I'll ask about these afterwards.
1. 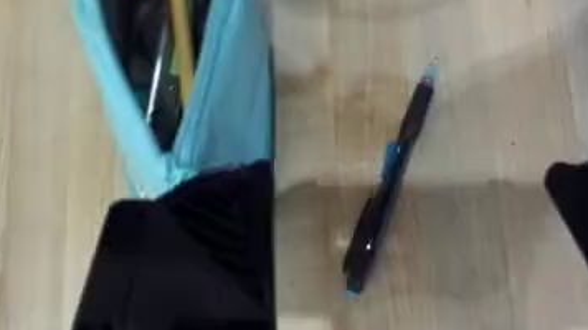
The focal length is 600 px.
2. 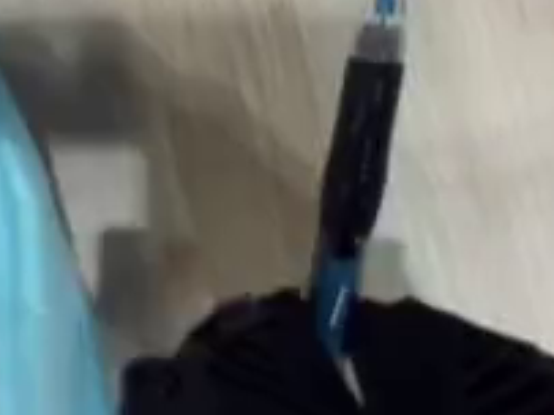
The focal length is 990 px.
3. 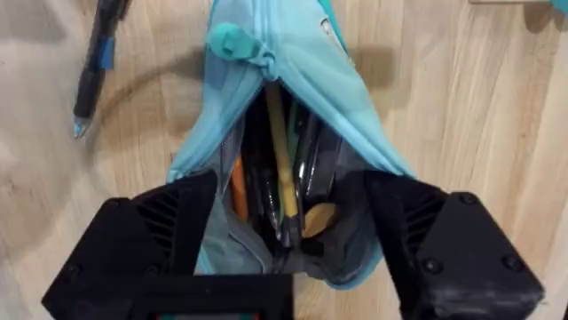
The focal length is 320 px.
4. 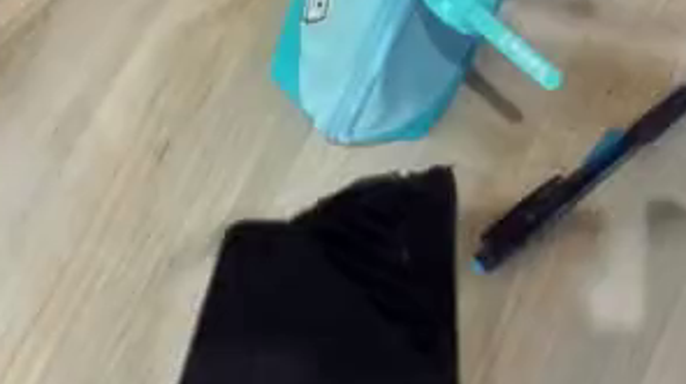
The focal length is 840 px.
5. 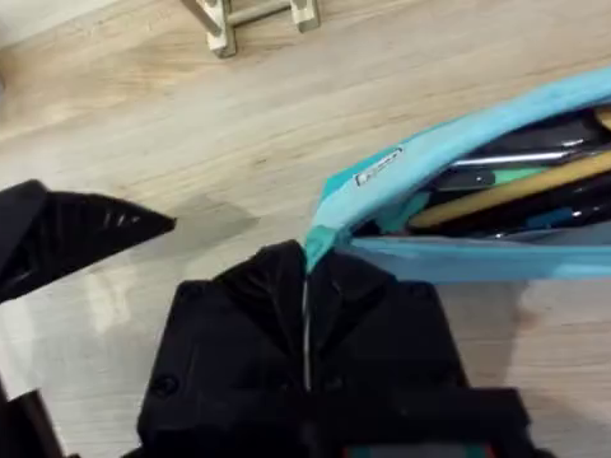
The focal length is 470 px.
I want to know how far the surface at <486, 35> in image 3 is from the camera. 0.257 metres
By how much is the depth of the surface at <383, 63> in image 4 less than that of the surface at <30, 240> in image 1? 0.092 metres
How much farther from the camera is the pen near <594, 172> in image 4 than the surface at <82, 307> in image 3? 0.275 metres
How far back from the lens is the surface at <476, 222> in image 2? 0.310 metres
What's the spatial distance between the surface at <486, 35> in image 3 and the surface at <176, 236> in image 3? 0.271 metres
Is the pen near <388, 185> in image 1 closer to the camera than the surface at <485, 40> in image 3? nope
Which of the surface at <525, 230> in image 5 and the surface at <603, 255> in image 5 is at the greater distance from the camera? the surface at <525, 230> in image 5
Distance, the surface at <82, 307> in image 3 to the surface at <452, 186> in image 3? 0.290 metres
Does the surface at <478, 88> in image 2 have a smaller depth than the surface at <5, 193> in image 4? yep
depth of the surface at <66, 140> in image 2 0.296 metres
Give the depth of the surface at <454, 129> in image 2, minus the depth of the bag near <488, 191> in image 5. 0.051 metres
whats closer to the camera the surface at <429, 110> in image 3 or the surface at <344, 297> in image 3 the surface at <429, 110> in image 3
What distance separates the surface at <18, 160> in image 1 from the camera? 0.410 metres
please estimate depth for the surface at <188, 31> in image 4 0.405 metres
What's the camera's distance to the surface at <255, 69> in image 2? 0.301 metres
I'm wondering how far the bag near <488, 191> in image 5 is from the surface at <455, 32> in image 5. 0.123 metres
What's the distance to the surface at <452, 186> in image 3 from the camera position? 0.295 metres
